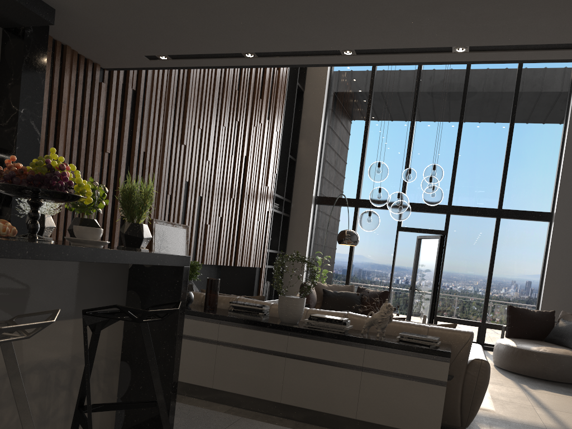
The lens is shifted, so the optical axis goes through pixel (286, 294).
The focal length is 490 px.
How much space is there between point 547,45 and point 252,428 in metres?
2.87

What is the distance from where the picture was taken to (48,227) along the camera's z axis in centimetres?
232

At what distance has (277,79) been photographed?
310 inches

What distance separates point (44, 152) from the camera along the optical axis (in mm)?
3766

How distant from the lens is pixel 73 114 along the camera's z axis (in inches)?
157

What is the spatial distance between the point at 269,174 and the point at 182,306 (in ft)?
19.9

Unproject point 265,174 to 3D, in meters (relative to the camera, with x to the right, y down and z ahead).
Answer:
(-0.34, -1.93, 7.89)

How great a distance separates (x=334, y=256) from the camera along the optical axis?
9790 millimetres

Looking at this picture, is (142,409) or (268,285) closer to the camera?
(142,409)

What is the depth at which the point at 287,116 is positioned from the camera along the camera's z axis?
30.3 feet

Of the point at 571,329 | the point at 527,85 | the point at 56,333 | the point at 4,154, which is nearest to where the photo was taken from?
the point at 56,333

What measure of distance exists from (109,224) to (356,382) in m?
2.70

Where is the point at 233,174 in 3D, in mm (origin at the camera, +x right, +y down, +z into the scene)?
(-738, -1678, 6832)

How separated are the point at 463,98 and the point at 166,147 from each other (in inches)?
240

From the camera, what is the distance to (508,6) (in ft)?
8.49

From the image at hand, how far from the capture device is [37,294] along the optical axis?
1.83 m

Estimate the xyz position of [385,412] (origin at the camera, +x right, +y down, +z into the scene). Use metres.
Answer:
(0.70, 0.83, 3.43)

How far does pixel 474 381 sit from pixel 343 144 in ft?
23.1

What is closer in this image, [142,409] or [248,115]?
[142,409]

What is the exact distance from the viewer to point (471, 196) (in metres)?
8.94

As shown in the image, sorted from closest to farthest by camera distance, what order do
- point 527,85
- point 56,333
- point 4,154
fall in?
point 56,333 → point 4,154 → point 527,85

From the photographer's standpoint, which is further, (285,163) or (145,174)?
(285,163)

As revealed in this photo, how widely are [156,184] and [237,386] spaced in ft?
8.34
